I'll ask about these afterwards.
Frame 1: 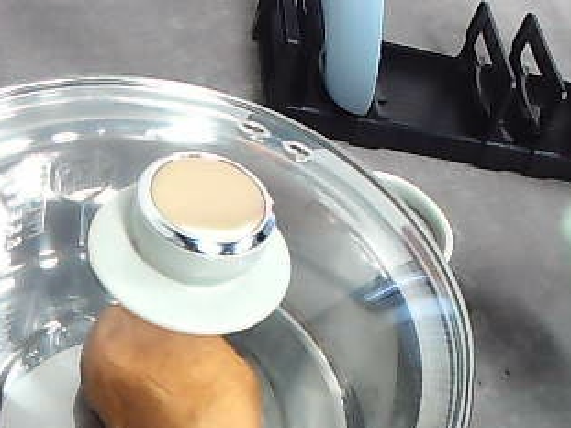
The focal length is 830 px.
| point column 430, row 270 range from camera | 37.2 centimeters |
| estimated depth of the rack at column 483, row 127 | 67.8 centimeters |
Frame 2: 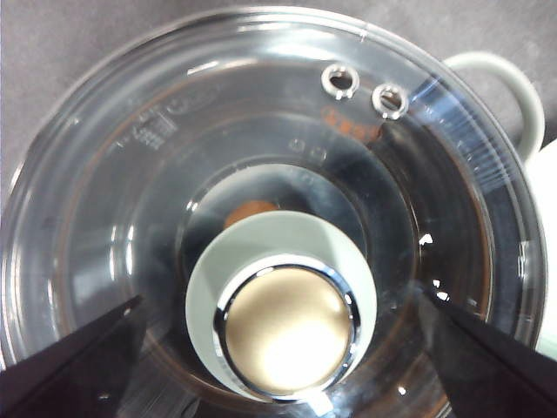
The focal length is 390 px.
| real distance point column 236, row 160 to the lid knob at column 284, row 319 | 15.8 centimeters |
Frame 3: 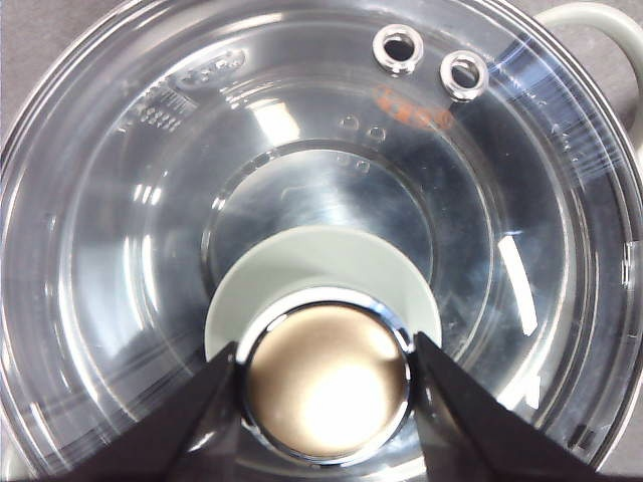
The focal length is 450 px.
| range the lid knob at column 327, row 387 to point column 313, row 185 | 17.5 centimeters |
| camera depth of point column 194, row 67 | 16.5 centimeters |
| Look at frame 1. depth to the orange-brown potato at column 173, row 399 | 33.4 centimeters |
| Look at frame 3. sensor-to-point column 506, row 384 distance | 21.3 centimeters |
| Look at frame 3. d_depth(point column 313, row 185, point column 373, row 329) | 16.1 centimeters |
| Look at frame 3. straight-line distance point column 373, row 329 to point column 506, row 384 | 14.9 centimeters |
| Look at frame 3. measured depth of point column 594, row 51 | 28.6 centimeters |
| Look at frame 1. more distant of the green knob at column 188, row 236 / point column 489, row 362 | point column 489, row 362 |
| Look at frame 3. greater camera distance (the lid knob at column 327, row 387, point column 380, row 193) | point column 380, row 193 |
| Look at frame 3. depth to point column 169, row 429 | 6.9 centimeters |
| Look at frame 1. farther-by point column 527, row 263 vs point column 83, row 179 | 21.3 centimeters |
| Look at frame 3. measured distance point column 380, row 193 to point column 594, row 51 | 16.7 centimeters |
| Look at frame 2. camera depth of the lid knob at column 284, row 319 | 12.0 centimeters |
